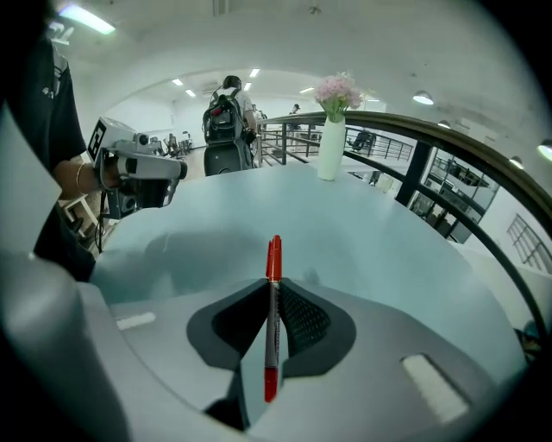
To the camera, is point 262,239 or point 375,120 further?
point 375,120

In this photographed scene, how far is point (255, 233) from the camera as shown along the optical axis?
228mm

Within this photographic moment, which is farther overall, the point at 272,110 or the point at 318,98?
the point at 272,110

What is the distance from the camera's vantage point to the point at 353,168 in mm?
3804

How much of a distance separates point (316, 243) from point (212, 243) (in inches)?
6.97

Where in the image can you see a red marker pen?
(272, 298)

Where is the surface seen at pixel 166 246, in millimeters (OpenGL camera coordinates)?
(-208, -58, -199)

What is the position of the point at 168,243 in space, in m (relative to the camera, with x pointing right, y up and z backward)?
(-0.206, -0.054, -0.204)

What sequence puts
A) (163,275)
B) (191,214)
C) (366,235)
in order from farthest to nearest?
(191,214) > (366,235) > (163,275)

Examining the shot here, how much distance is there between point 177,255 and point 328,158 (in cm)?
45.5

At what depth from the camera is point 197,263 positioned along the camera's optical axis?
0.579 feet

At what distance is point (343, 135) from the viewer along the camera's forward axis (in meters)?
0.329

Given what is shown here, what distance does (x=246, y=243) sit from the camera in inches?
8.26

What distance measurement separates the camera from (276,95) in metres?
4.109

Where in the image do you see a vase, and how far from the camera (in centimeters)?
(330,129), 32.6 centimeters

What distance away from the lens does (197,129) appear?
465.0cm

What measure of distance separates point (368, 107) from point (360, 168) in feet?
8.981

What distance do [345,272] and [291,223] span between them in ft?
0.418

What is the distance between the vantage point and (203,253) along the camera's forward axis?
0.193m
